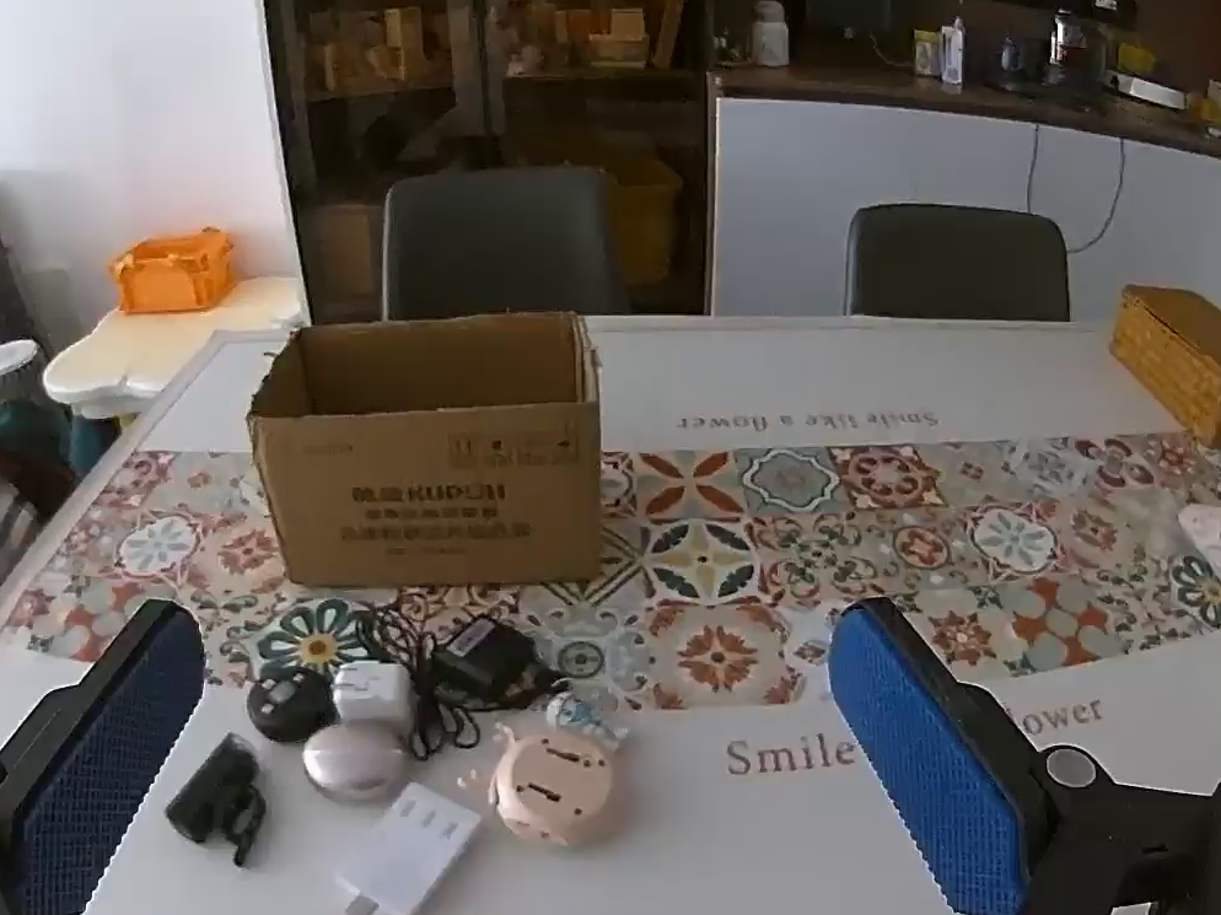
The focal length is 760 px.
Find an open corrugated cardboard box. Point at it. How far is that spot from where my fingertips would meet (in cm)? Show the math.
Where the fingertips would meet: at (522, 598), depth ~ 12.9 cm
Open corrugated cardboard box: at (431, 484), depth ~ 49.3 cm
Forward = object depth - fingertip depth = 49.3 - 12.9 = 36.4 cm
Right of the fingertips ~ -5.7 cm
Down from the fingertips ~ 2.5 cm
Straight-line distance = sqrt(forward**2 + right**2 + down**2) = sqrt(36.4**2 + (-5.7)**2 + 2.5**2) = 36.9 cm
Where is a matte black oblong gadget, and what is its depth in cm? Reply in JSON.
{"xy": [215, 796], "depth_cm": 36.4}
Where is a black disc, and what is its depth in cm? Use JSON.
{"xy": [285, 706], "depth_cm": 42.2}
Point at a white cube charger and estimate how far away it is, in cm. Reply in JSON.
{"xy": [371, 696], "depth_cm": 40.9}
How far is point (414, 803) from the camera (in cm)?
37.1
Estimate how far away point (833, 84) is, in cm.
120.0
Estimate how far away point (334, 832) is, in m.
0.37
